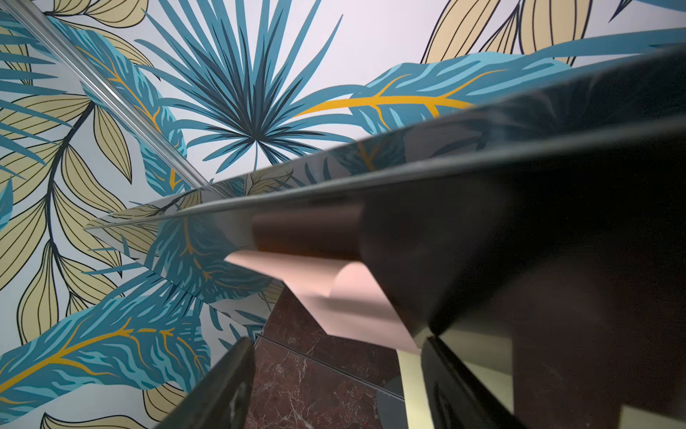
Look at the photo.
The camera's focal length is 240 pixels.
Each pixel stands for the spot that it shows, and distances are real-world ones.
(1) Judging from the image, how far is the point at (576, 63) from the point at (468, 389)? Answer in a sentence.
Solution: That's roughly 392 millimetres.
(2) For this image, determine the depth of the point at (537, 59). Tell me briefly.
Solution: Maybe 295 millimetres.
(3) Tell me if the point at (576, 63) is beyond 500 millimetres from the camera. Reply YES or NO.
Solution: NO
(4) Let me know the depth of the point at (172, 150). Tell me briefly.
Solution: Estimated at 665 millimetres.
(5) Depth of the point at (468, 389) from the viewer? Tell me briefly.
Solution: Maybe 66 millimetres.
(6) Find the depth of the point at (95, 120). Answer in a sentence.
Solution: It's about 565 millimetres away.
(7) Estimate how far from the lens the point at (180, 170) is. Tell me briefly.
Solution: Looks like 688 millimetres.
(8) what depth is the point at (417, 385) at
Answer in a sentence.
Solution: It's roughly 129 millimetres from the lens.
